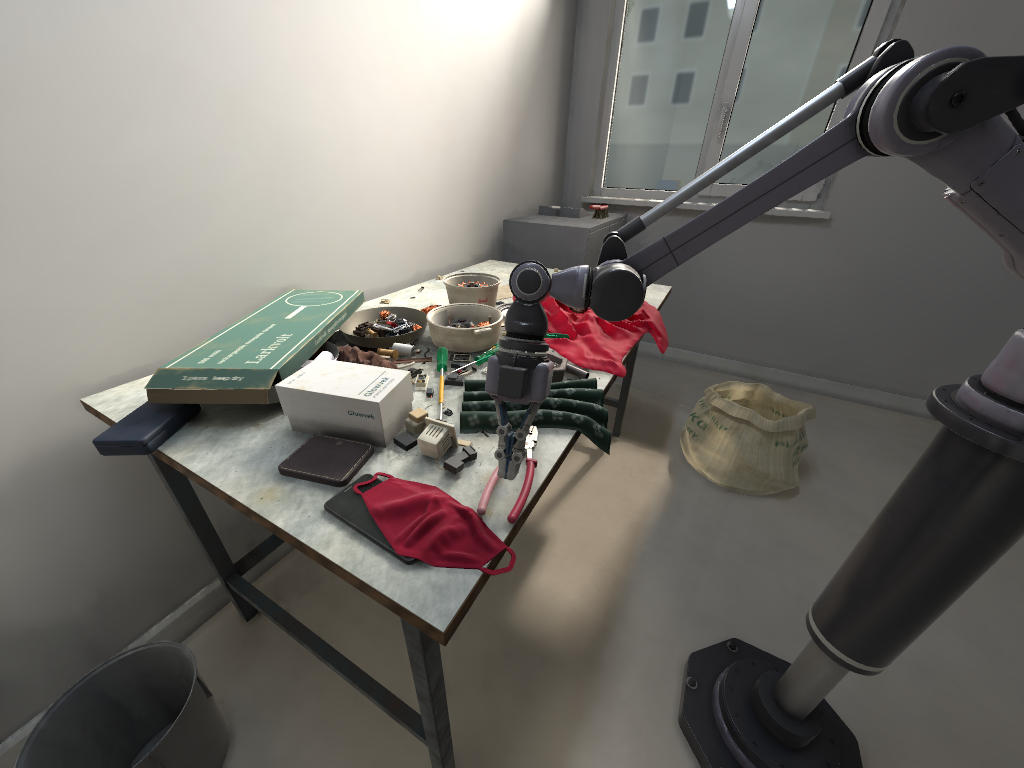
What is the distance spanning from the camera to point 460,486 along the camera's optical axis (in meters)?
0.548

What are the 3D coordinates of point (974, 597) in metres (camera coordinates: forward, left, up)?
(1.201, -1.457, -0.672)

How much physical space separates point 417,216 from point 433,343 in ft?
2.265

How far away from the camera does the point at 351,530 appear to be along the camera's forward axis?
47.8 cm

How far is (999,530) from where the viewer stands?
0.460 m

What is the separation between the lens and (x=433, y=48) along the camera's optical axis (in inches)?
50.35

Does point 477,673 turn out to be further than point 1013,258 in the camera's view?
Yes

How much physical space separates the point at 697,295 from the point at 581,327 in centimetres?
171.6

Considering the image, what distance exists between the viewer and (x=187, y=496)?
33.60 inches

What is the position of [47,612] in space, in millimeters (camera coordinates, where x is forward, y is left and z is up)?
(784, 954, -469)

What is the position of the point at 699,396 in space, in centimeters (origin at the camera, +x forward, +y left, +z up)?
(222.6, -109.4, -7.3)

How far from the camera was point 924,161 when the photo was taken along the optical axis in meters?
0.338

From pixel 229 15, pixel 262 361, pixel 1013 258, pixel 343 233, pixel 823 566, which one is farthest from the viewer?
pixel 823 566

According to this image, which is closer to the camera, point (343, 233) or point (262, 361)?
point (262, 361)

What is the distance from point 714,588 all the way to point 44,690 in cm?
168.1

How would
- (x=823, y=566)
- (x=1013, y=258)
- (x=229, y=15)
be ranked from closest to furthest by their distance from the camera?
(x=1013, y=258) < (x=229, y=15) < (x=823, y=566)

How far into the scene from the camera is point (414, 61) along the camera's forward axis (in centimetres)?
122.6

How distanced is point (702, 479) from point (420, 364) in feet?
4.424

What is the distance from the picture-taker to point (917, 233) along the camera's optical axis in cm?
181.2

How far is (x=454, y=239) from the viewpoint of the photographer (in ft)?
5.374

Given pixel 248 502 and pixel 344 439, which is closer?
pixel 248 502

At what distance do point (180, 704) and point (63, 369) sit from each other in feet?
2.566

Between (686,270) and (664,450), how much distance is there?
120.9cm
